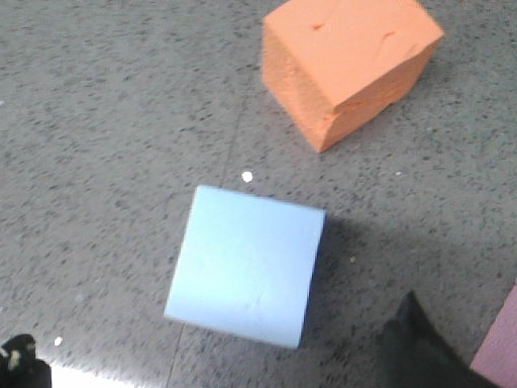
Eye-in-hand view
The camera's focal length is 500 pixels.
Right now, the pink block at (x=500, y=359) is 6.9 inches from the gripper tips.
